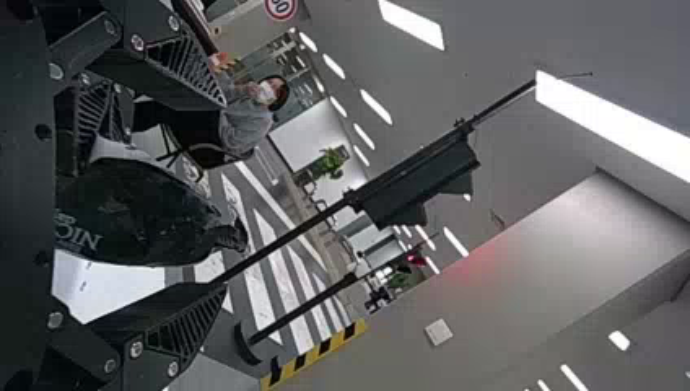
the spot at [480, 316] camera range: 2.1 metres
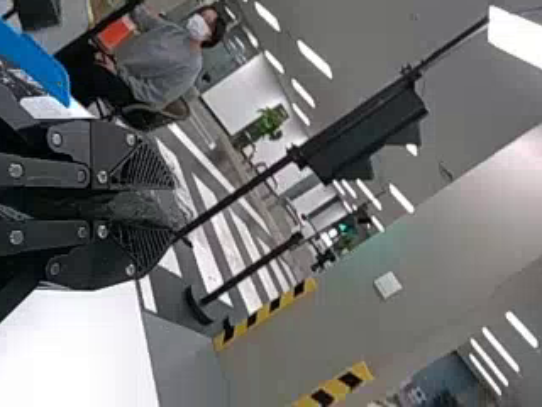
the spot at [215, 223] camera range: 4.5 metres
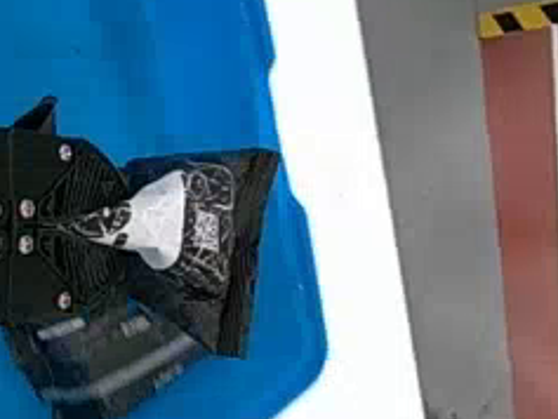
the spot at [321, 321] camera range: 0.3 metres
